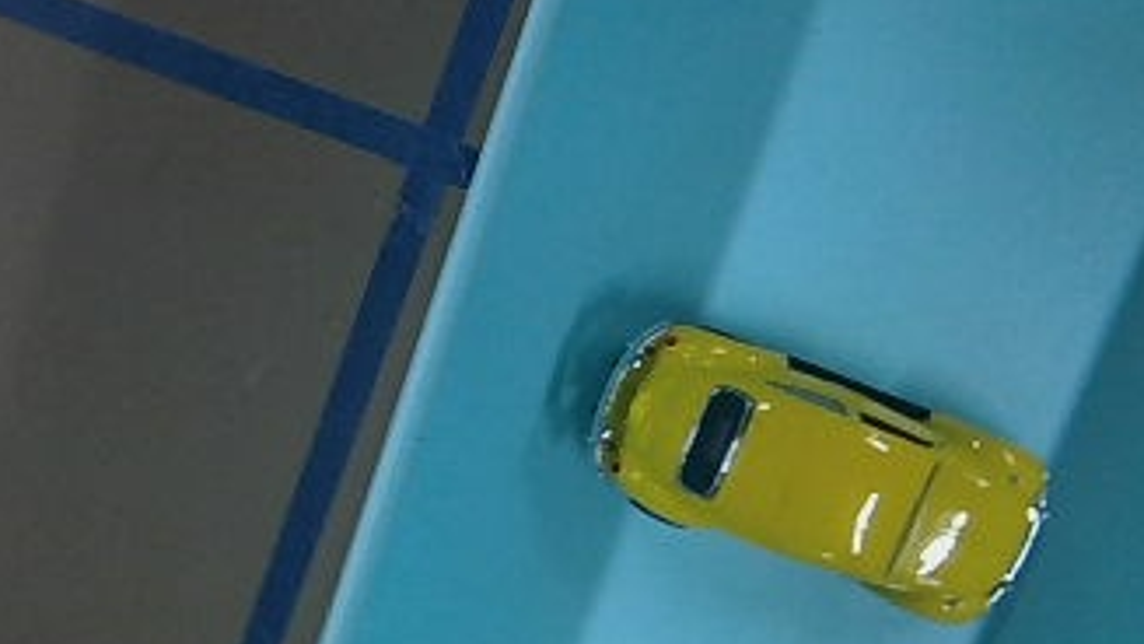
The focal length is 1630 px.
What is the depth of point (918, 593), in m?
0.381
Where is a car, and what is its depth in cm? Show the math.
Position in the image: (729, 435)
Edges: (603, 392), (1030, 548)
Size in pixels = sqrt((1030 - 603)^2 + (548 - 392)^2) = 455 px
Actual size: about 10.6 cm
Distance from the camera = focal length * actual size / size in pixels = 1630 * 10.6 / 455 = 38.0 cm
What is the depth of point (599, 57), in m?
0.378
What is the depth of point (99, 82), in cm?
38.4
